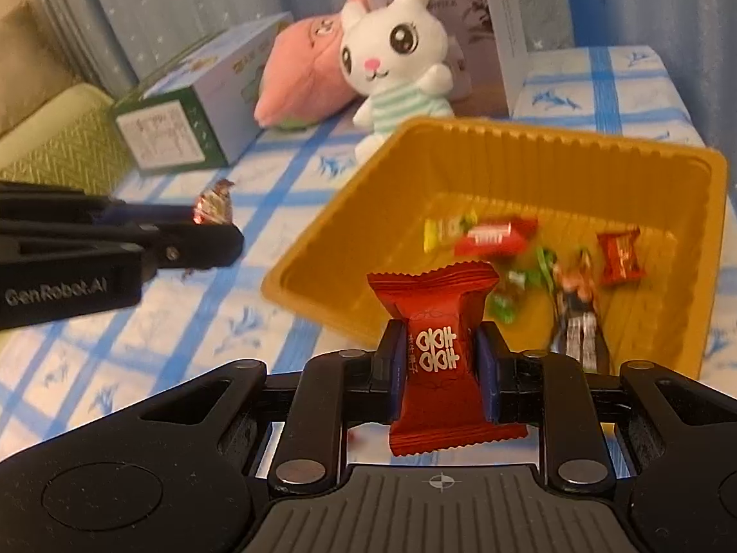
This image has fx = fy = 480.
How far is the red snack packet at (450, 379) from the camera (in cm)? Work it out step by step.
True span ≈ 5.5 cm
Opposite edges: (436, 270), (459, 446)
Span in the image = √((459 - 436)² + (446 - 270)²) = 177 px
Depth = focal length · true span / span in the image = 480 · 5.5 / 177 = 14.9 cm
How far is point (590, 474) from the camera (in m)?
0.056
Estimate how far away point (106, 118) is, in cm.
116.8
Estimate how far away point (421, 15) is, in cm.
43.2
